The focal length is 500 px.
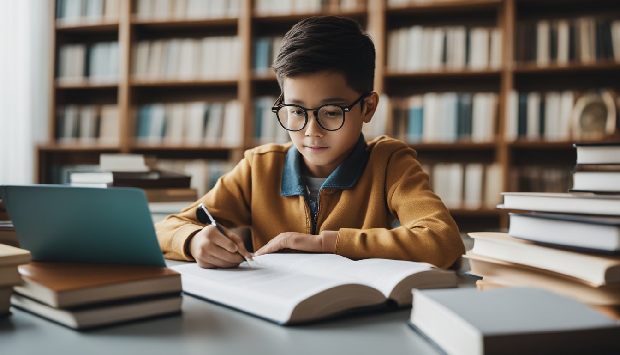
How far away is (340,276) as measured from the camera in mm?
631

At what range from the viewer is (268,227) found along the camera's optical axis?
123cm

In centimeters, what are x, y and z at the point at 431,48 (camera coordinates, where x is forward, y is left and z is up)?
(267, -65, 69)

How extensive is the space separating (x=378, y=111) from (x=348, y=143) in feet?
5.19

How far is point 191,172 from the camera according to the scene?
9.87 ft

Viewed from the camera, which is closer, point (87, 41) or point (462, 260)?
point (462, 260)

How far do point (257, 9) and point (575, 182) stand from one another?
2504 mm

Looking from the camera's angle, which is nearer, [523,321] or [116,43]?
[523,321]

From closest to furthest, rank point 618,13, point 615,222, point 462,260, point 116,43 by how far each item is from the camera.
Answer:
1. point 615,222
2. point 462,260
3. point 618,13
4. point 116,43

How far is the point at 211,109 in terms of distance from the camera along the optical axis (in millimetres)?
2975

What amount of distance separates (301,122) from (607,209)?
675 millimetres

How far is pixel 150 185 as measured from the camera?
4.54 feet

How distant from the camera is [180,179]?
1466 millimetres

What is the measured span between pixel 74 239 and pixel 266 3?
2.48 meters

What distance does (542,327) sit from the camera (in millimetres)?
389

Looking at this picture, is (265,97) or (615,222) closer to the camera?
(615,222)

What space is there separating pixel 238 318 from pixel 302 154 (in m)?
0.69

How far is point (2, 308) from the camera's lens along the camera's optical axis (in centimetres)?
54

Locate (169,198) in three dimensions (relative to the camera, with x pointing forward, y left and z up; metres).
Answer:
(1.41, 0.39, -0.06)

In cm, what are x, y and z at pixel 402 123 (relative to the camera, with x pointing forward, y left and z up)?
(272, -50, 29)

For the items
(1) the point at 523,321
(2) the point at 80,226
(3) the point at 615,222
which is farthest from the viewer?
(2) the point at 80,226

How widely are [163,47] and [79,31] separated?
2.36 feet

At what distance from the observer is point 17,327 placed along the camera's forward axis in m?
0.50
